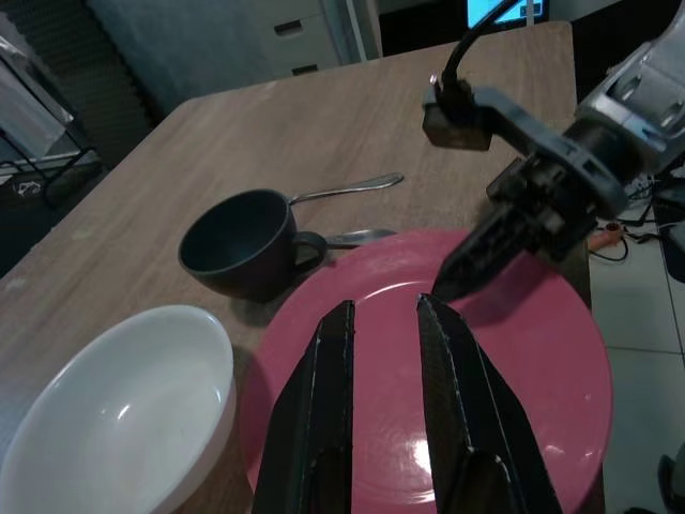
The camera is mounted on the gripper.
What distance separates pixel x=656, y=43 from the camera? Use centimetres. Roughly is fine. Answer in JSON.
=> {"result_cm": 22}
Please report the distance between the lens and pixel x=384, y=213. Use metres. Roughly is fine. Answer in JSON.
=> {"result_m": 0.41}
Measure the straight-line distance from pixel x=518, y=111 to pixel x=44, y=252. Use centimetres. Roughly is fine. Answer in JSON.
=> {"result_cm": 61}
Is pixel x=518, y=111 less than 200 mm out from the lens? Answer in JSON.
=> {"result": false}
